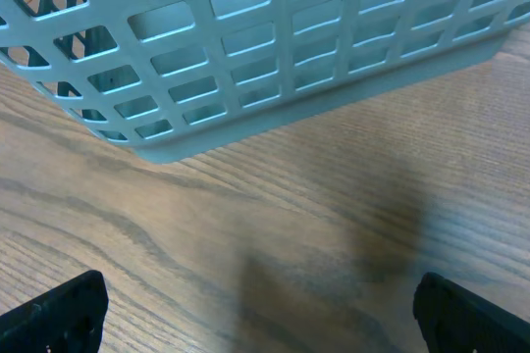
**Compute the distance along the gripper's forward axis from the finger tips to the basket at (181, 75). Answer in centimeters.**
Around 9.7cm to go.

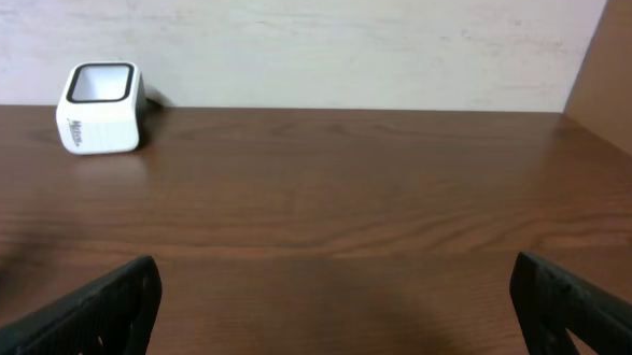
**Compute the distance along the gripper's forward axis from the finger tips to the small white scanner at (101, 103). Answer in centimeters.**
Around 34.2cm to go.

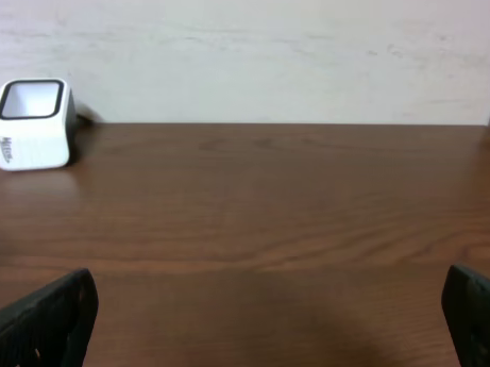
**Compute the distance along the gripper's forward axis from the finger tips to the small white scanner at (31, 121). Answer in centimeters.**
Around 33.6cm to go.

